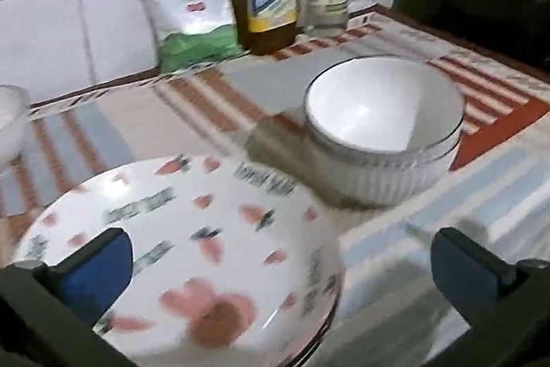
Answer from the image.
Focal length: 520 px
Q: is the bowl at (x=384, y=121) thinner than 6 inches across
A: yes
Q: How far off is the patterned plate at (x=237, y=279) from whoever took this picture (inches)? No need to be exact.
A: 12
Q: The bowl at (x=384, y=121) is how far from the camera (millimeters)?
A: 427
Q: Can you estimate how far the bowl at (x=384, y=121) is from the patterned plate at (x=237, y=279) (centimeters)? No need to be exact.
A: 19
